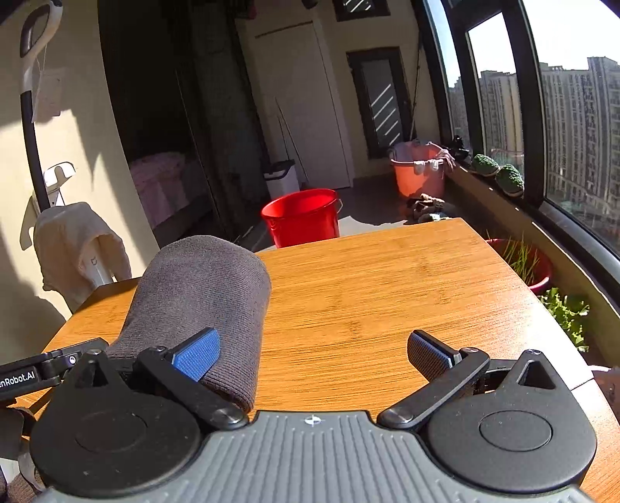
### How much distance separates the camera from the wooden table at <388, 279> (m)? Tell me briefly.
0.270 m, roughly.

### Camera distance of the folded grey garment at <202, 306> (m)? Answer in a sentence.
The camera is 0.171 m from the folded grey garment at <202, 306>.

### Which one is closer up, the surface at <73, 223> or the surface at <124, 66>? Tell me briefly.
Closer: the surface at <73, 223>

